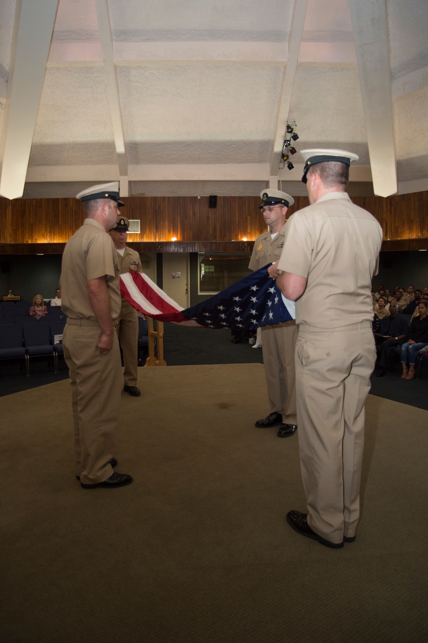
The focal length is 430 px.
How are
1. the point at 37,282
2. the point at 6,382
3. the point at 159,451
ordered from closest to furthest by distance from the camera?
the point at 159,451
the point at 6,382
the point at 37,282

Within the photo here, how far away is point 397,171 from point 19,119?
457 inches

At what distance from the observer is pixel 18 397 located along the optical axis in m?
4.85

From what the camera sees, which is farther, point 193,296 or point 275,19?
point 193,296

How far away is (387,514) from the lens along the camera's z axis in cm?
234

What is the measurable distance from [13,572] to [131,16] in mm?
12228

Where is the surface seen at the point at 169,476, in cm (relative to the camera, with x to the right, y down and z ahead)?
(-29, 103, 283)

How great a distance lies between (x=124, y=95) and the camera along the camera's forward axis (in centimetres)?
1217

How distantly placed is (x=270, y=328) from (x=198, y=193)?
12.8 metres

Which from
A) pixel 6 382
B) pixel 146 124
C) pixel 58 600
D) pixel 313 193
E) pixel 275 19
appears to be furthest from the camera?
pixel 146 124

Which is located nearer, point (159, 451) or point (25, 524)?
point (25, 524)

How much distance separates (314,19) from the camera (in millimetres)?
10883

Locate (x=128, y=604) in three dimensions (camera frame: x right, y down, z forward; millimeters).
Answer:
(-336, 1114, 1678)

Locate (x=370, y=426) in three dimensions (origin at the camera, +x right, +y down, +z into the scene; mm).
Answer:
(1384, 930, 3779)

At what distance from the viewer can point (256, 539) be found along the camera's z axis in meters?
2.12

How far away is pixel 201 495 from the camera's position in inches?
101

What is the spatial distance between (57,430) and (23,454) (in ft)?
1.75

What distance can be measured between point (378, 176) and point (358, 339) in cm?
1326

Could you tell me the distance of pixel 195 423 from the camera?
390 centimetres

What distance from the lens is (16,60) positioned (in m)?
10.4

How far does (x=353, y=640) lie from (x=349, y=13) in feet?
43.4

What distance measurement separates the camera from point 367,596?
1715mm

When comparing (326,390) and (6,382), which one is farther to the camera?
(6,382)
